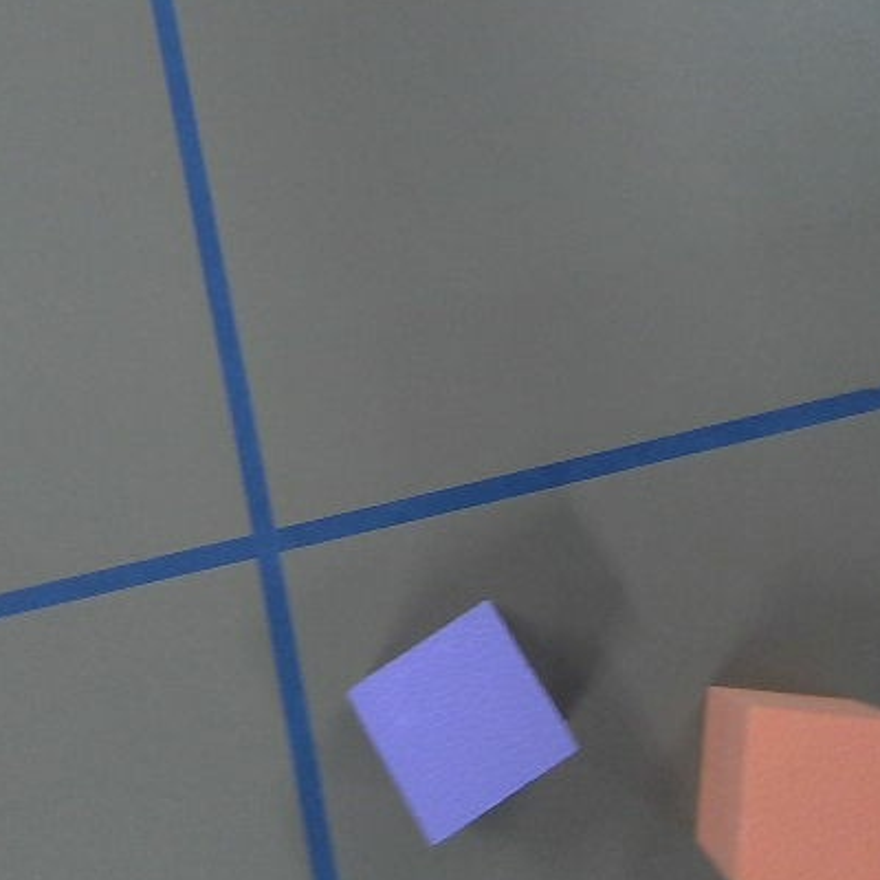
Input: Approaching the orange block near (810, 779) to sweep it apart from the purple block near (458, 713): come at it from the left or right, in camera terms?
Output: left
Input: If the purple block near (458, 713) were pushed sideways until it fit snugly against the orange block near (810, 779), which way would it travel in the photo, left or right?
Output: right
